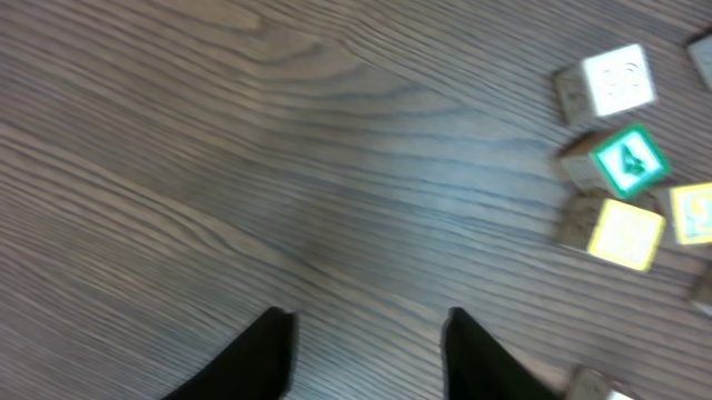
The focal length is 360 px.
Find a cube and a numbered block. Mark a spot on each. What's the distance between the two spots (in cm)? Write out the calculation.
Cube: at (604, 87), depth ≈ 18.2 cm
Numbered block: at (612, 229), depth ≈ 18.2 cm
Offset in the image plane ≈ 7.3 cm
Depth offset = 18.2 − 18.2 = 0.0 cm
Total distance = √(offset in the image plane² + depth offset²) = √(7.3² + 0.0²) = 7.3 cm
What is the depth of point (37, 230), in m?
0.22
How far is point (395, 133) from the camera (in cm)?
21.5
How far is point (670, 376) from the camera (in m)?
0.21
